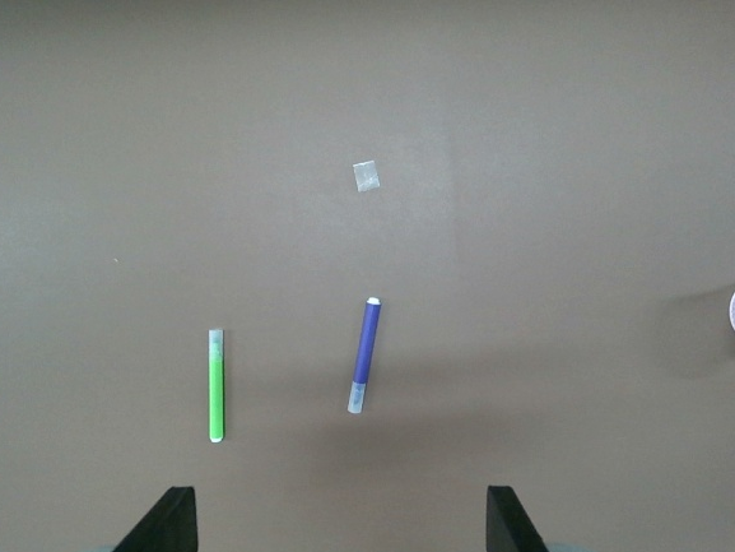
Prompt: Which direction should a lid resting on the green pen @ (214, 334) be shifted in the image to cover the purple pen @ (373, 305) instead, right or left?
Response: right

Prompt: To correct an aim that landed on the purple pen @ (373, 305) when the green pen @ (214, 334) was the target, which way in the image should it move, right or left?
Response: left

